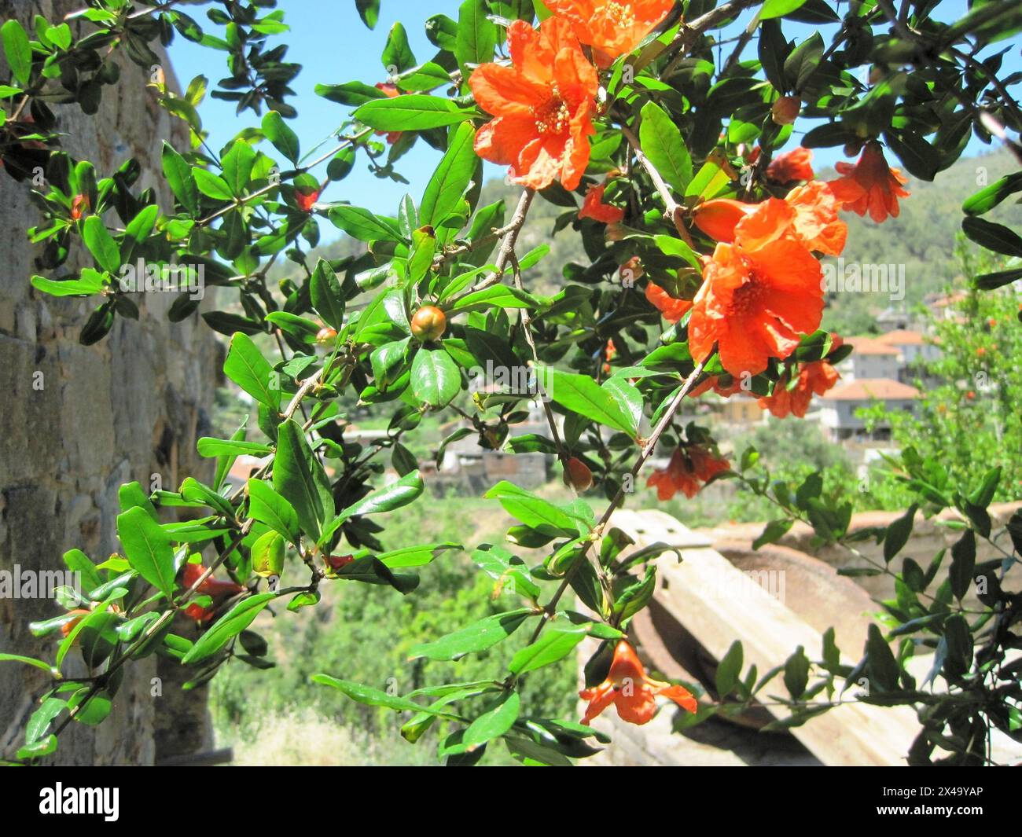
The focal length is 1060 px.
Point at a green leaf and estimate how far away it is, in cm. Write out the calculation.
Position in the image: (375, 696)
Edge pixels: (312, 677), (454, 717)
Span in pixels = √((454 - 312)² + (717 - 677)²) = 148 px
True span ≈ 5.9 cm
Distance from the camera = focal length · true span / span in pixels = 1060 · 5.9 / 148 = 42.3 cm
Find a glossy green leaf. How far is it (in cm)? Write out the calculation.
Position in the image: (472, 636)
Edge pixels: (411, 658), (531, 612)
Span in pixels = √((531 - 411)² + (658 - 612)²) = 129 px
True span ≈ 5.5 cm
Distance from the camera = focal length · true span / span in pixels = 1060 · 5.5 / 129 = 45.2 cm
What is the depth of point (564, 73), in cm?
47.7
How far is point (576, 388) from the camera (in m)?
0.461
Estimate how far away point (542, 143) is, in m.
0.502
